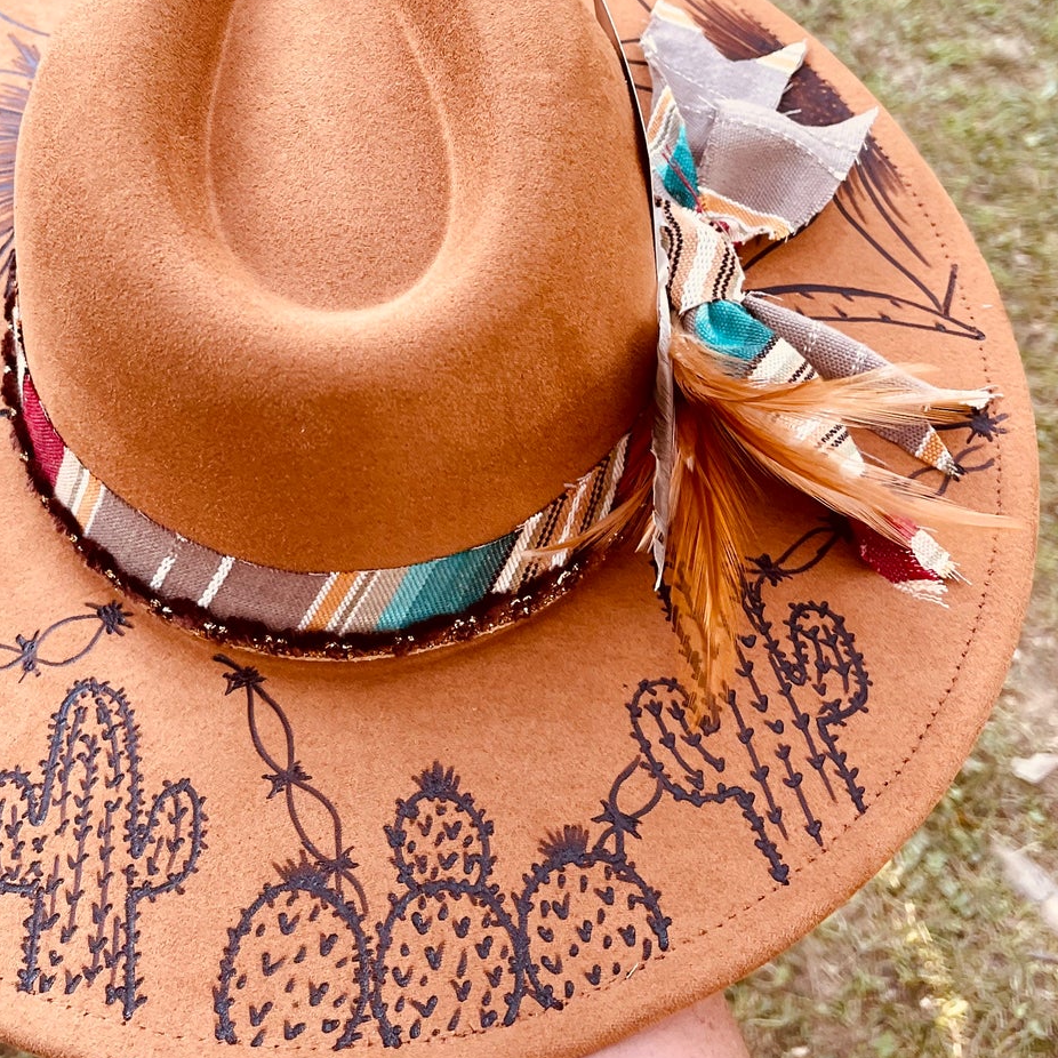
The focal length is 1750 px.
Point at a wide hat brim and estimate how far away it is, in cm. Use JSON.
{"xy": [271, 771], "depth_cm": 47.3}
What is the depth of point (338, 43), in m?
0.457
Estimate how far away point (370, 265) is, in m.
0.436
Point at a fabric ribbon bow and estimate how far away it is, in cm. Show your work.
Position in the image: (764, 345)
Edges: (679, 9), (714, 691)
Apparent span = √((714 - 679)² + (691 - 9)²) = 683 px
Real span ≈ 18.2 cm
Distance = focal length × real span / apparent span = 1750 × 18.2 / 683 = 46.6 cm
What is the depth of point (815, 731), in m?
0.487
